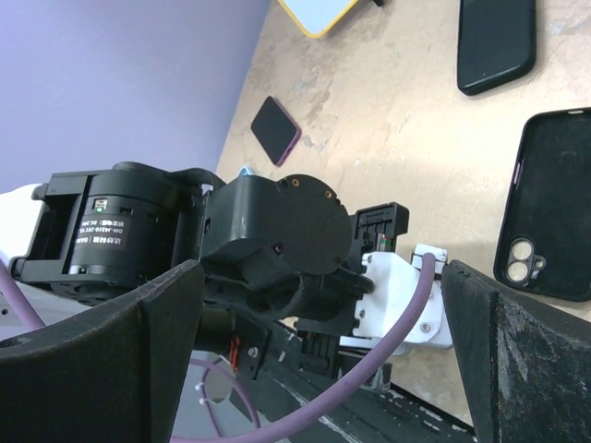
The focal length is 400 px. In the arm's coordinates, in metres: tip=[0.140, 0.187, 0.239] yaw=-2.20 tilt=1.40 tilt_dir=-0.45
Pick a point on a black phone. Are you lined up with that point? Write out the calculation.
Black phone: pixel (497, 28)
Where the gripper would land if lowered straight down: (550, 337)
Error right in the picture ≈ 0.021 m (measured in the arm's xy plane; from this camera angle, the point appears left of the landing spot)
Error up in the picture ≈ 0.289 m
Picture right, in the arm's axes = (cos(yaw), sin(yaw)) = (cos(-2.20), sin(-2.20)) = (-0.589, -0.808)
Picture up, in the arm's axes = (-sin(yaw), cos(yaw)) = (0.808, -0.589)
Move = error right × picture right + error up × picture up = 0.021 × (-0.589, -0.808) + 0.289 × (0.808, -0.589) = (0.221, -0.187) m
New position = tip + move = (0.140, 0.187) + (0.221, -0.187) = (0.361, 0.000) m
Length of the move = √(0.221² + (-0.187)²) = 0.289 m
Lined up (within 0.02 m)? 0.289 ≥ 0.02, so no
